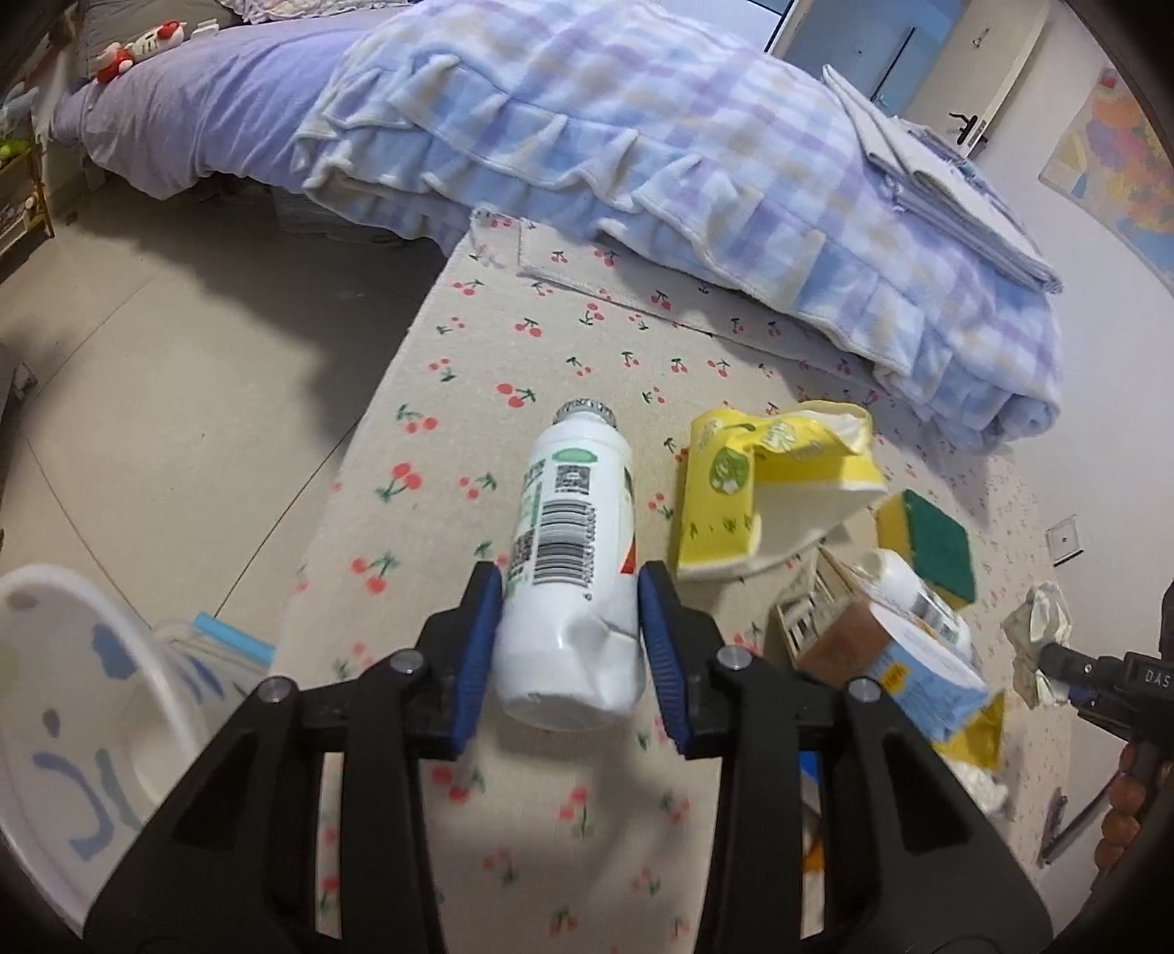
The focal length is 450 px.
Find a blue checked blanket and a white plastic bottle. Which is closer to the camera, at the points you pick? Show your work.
Blue checked blanket: at (629, 120), depth ~ 22.4 cm
White plastic bottle: at (569, 657), depth ~ 9.3 cm
Compare the depths: 9.3 < 22.4
Answer: white plastic bottle
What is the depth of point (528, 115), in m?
0.23
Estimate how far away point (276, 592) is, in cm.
38.5
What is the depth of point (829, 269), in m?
0.23
